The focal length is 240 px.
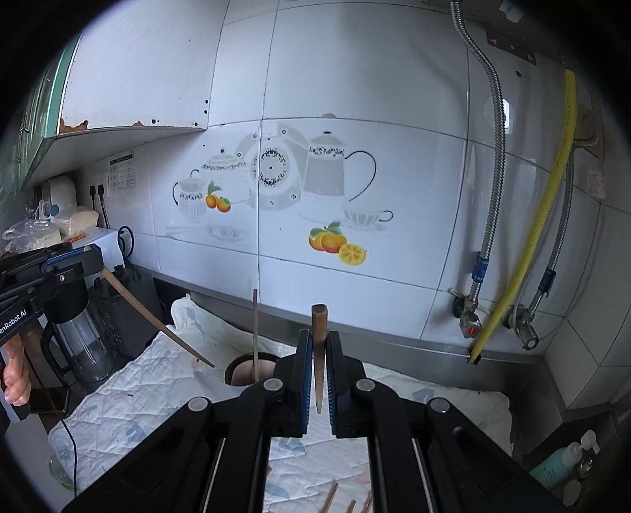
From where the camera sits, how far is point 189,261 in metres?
0.53

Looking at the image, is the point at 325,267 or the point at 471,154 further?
the point at 325,267

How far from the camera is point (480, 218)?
0.31 meters

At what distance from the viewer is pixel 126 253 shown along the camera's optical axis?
1.946 ft

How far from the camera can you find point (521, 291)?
30.4cm

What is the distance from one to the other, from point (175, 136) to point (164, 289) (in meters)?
0.39

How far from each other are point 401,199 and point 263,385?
340 mm

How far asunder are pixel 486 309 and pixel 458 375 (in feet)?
0.49

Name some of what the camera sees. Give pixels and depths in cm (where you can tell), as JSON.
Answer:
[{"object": "white quilted cloth", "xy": [158, 379], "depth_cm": 39.3}, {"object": "glass kettle", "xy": [85, 343]}, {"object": "bottle", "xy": [556, 466]}, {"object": "holder cup", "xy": [249, 369], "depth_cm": 36.5}, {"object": "yellow hose", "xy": [533, 244]}]

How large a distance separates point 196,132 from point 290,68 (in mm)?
227

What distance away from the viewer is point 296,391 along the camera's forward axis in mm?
75

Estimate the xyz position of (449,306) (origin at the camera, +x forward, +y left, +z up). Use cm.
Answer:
(38.4, -23.6, -6.0)

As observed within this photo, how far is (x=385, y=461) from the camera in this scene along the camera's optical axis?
0.146 feet

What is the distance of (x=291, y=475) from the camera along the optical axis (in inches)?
10.74

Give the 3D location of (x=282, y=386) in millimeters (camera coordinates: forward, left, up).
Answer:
(76, 12, -39)

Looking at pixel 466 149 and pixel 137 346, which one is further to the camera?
pixel 137 346

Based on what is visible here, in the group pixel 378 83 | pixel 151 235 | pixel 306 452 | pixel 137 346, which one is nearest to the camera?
pixel 378 83

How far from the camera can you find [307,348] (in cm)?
10.4
